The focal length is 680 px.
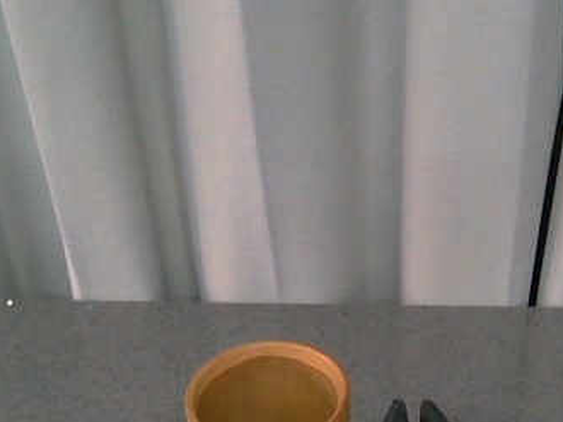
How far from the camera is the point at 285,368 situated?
14.30 inches

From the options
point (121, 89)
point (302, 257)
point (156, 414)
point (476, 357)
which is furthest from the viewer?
point (302, 257)

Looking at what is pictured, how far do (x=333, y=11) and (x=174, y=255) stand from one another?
0.284 m

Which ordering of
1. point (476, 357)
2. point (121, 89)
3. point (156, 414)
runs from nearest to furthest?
point (156, 414) → point (476, 357) → point (121, 89)

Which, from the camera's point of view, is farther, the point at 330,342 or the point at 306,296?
the point at 306,296

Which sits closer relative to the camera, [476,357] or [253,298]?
[476,357]

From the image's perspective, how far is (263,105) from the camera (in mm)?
548

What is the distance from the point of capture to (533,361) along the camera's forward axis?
1.771ft

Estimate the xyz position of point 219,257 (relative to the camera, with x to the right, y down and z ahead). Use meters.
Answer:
(-0.057, 0.044, 0.642)

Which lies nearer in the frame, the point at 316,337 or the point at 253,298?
the point at 316,337

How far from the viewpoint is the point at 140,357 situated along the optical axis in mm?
577

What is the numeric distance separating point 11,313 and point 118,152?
19.2 cm

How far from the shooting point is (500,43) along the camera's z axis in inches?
19.91

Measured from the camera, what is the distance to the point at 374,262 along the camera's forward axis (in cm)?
65.9

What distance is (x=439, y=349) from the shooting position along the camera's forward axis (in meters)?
0.564

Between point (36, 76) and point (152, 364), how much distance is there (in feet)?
0.813

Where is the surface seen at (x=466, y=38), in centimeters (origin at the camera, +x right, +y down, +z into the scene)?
(13.9, -12.9, 51.0)

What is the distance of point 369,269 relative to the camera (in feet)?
2.177

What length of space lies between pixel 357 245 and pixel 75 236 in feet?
0.850

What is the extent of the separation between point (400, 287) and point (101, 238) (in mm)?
286

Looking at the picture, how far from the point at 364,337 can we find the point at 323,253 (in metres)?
0.091

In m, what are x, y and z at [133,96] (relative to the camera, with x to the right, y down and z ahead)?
(-0.124, -0.096, 0.600)

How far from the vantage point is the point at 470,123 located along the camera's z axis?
0.541 m
